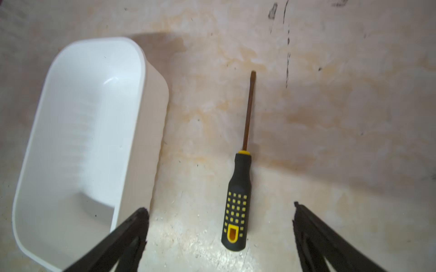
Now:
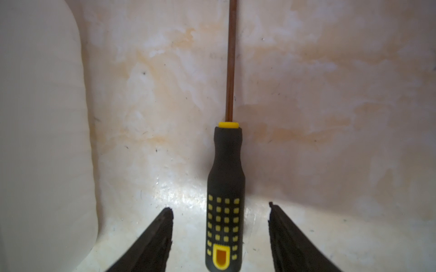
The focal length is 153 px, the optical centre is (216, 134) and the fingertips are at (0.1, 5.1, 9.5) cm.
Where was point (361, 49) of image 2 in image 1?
[320, 119]
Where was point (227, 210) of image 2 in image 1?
[239, 202]
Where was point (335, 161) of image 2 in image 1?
[309, 183]
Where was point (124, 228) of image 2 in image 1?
[164, 218]
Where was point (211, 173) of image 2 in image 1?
[231, 181]
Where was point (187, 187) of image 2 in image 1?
[213, 192]
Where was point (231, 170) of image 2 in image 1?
[243, 179]
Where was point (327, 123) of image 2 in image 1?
[303, 159]
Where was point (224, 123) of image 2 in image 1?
[241, 151]
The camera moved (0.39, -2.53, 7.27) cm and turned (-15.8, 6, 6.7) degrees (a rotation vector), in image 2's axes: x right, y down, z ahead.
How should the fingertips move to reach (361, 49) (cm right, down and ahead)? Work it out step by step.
Match in image 1: (320, 119)
Lens distortion: small
Without the rotation = (320, 119) rotated by (15.8, -6, -6.7) degrees = (300, 65)
Disparity in x = 300 - 361 = -61 px
Pixels from centre = 300 - 216 = 84 px
Depth = (focal length × move right - pixels from centre × move ahead) / disparity = (153 × 0.39 - 84 × 7.27) / (-61) = (59.67 - 610.68) / (-61) = -551.01 / (-61) = 9.0 cm
Right of the camera ≈ 8.6 cm
Down from the camera ≈ -4.7 cm
Offset = (right, down, depth) - fingertips = (8.6, -4.7, 9.0) - (0.1, 5.1, 9.5) = (8.5, -9.8, -0.5) cm
Between the fingers? no
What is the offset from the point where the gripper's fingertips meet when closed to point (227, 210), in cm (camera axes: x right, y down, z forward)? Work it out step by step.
Match in image 1: (239, 202)
Lens distortion: small
Without the rotation = (239, 202) rotated by (15.8, -6, -6.7) degrees = (226, 154)
Disparity in y = 154 - 210 = -56 px
Pixels from centre = 154 - 134 = 20 px
Depth = (focal length × move down - pixels from centre × move ahead) / disparity = (153 × (-2.53) - 20 × 7.27) / (-56) = (-387.09 - 145.4) / (-56) = -532.49 / (-56) = 9.5 cm
Right of the camera ≈ 0.7 cm
Down from the camera ≈ 4.4 cm
Offset = (right, down, depth) - fingertips = (0.7, 4.4, 9.5) - (0.1, 5.1, 9.5) = (0.6, -0.7, 0.0) cm
Between the fingers? yes
